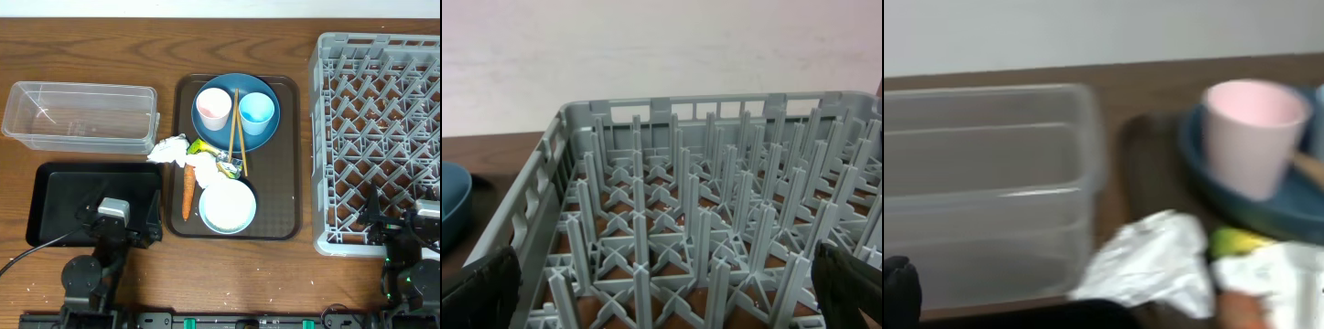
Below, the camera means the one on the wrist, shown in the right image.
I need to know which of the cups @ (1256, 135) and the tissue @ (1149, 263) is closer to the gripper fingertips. tissue
